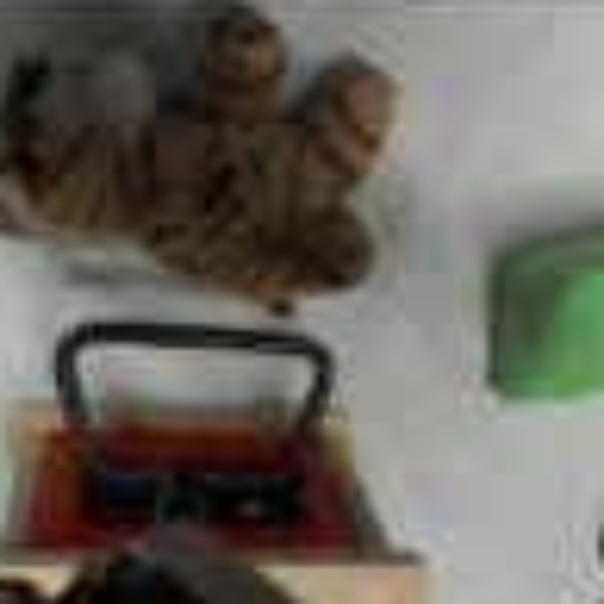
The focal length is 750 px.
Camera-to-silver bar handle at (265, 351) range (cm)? Can't see any silver bar handle.
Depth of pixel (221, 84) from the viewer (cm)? 26cm.
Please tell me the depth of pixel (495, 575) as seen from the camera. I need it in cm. 40cm.
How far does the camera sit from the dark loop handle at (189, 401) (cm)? 34cm.
